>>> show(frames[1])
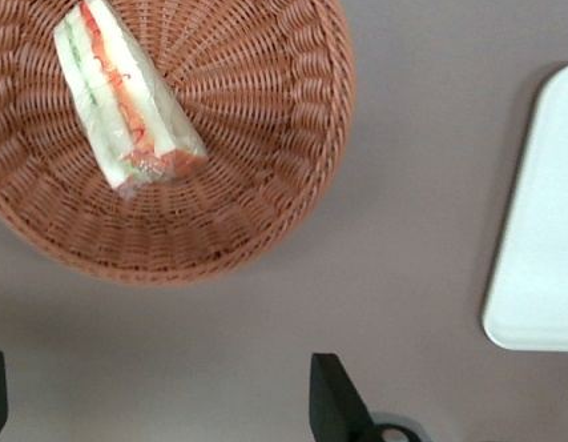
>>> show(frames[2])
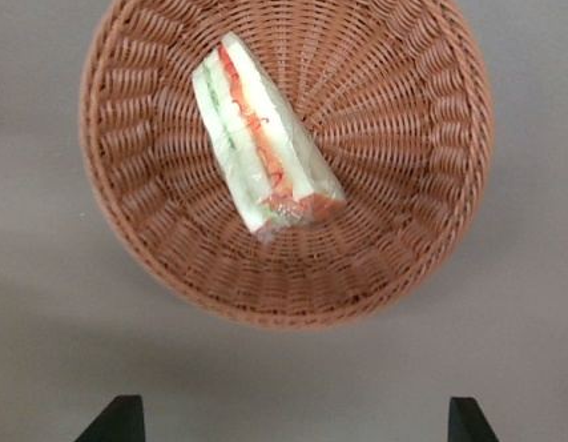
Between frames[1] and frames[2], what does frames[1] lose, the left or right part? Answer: Left
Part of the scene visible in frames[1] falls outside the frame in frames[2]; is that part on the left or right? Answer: Right
